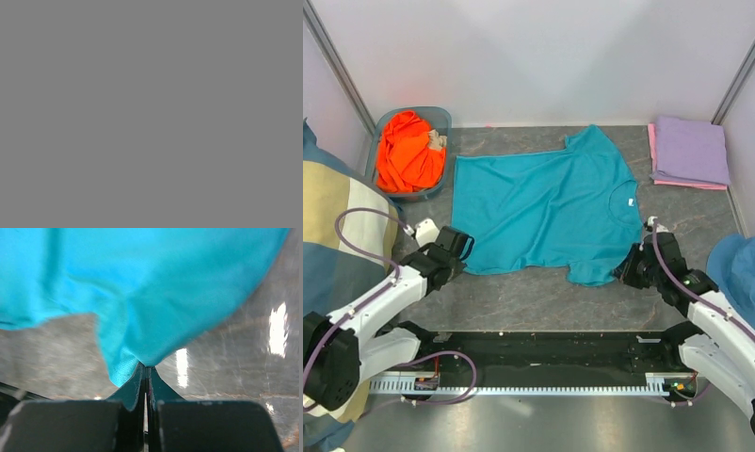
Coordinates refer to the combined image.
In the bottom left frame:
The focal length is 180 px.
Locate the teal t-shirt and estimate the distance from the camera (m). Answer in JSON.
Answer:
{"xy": [140, 284], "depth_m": 0.201}

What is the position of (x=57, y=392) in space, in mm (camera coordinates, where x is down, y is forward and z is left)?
(104, 361, 182)

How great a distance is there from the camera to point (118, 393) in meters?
0.084

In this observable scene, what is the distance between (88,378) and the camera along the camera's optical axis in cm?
30.0

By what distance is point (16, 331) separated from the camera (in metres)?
0.389

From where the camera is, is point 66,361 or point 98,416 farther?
point 66,361

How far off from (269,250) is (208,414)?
164 mm

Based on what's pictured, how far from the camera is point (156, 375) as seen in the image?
0.365 ft

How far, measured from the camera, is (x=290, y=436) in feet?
0.556

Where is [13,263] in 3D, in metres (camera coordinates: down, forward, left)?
(-0.124, 0.291, 0.218)

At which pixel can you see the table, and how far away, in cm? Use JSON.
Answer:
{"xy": [233, 349], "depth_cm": 17.7}

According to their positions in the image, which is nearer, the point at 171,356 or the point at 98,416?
the point at 98,416

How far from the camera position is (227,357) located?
0.182 m

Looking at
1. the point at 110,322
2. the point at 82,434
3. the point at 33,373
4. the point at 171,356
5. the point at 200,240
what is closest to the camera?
the point at 82,434

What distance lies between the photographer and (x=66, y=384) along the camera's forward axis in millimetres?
338

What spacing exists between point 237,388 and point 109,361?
6.29 inches

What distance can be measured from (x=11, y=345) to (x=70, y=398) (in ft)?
0.690

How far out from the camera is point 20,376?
1.404 ft

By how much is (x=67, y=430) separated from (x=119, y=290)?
0.204 metres
